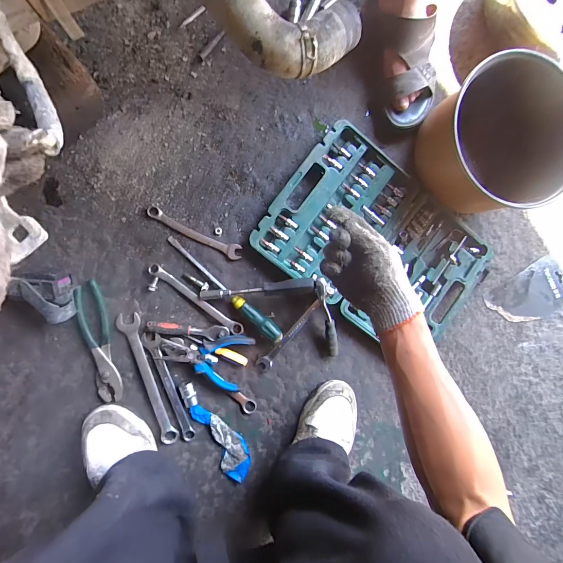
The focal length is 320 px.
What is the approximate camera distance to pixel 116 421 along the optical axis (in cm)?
51.0

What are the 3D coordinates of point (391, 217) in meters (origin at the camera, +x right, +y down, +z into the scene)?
(0.197, -0.115, 0.558)

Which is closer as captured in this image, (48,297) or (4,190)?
(4,190)

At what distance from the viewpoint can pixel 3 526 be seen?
0.544 metres

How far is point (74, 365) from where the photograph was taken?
53.8cm

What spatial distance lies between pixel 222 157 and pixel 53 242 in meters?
0.299

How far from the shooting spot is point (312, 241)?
1.812ft

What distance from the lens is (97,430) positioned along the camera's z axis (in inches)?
19.77

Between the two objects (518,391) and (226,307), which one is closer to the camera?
(226,307)

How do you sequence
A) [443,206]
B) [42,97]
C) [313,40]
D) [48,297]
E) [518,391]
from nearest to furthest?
[42,97] → [313,40] → [48,297] → [443,206] → [518,391]

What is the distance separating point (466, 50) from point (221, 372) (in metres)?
0.801

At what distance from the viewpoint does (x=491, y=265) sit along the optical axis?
63.5 cm

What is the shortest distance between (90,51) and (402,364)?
65.5cm

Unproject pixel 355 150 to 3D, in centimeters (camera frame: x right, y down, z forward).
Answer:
(13.0, -23.0, 54.4)

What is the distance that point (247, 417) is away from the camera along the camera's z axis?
567 millimetres

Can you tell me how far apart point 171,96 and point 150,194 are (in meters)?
0.166

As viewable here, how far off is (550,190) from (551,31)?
0.364 metres

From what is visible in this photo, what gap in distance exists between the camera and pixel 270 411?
57.8 cm

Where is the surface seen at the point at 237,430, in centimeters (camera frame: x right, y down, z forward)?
(-7.6, 25.8, 57.0)

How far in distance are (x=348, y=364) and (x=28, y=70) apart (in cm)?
56.8

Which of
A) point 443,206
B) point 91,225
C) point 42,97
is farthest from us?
point 443,206

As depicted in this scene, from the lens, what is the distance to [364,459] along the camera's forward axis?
1.983 feet

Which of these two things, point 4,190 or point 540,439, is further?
point 540,439
